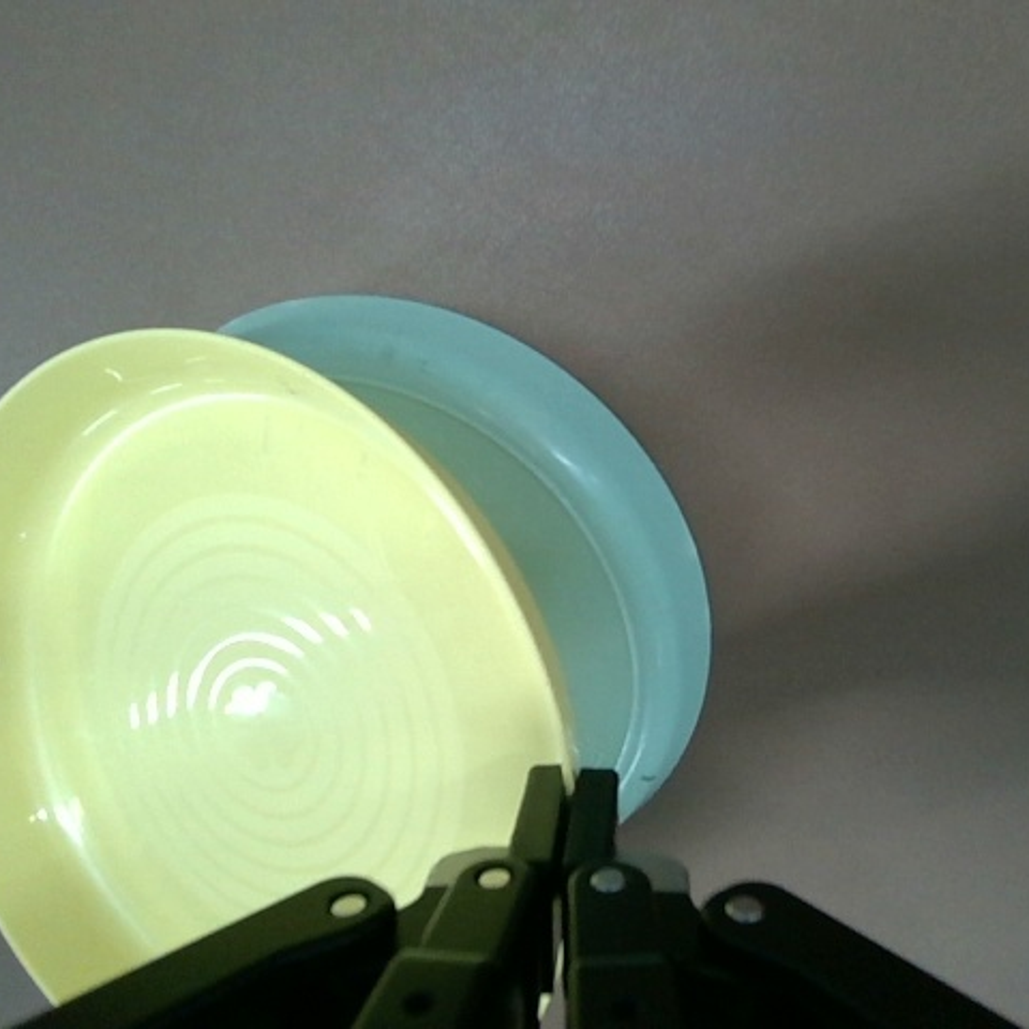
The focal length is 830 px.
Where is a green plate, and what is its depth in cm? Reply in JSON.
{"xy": [618, 556], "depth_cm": 21.0}
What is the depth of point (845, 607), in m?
0.211
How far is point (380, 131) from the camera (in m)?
0.194
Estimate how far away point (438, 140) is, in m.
0.192
